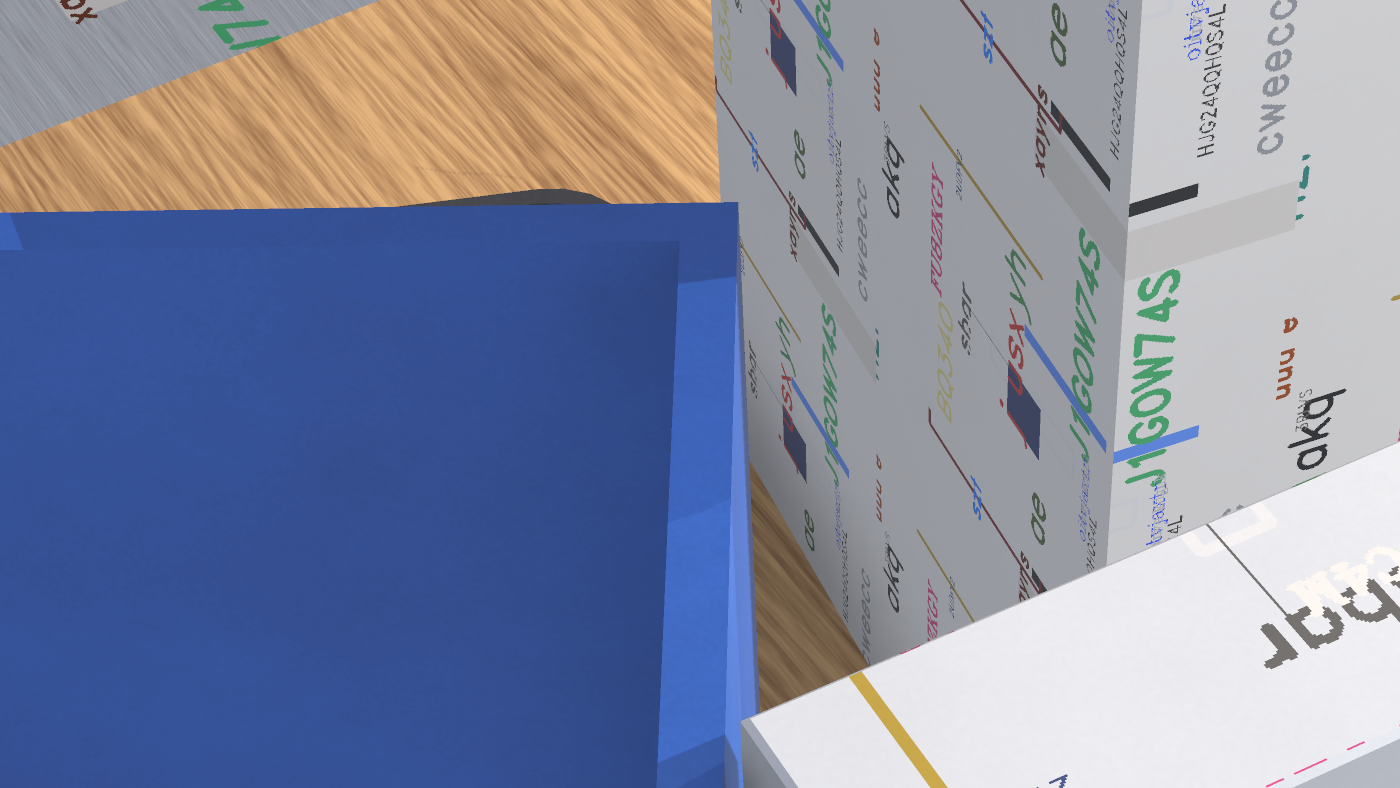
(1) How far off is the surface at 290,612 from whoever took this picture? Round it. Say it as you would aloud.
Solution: forty-seven centimetres
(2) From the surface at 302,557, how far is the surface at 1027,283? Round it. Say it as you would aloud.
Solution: eleven centimetres
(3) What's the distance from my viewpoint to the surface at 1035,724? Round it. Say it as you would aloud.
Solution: thirty-six centimetres
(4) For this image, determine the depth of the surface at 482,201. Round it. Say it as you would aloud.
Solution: sixty-six centimetres
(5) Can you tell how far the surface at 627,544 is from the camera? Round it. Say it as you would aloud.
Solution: forty-six centimetres
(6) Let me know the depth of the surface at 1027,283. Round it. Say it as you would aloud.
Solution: forty-six centimetres
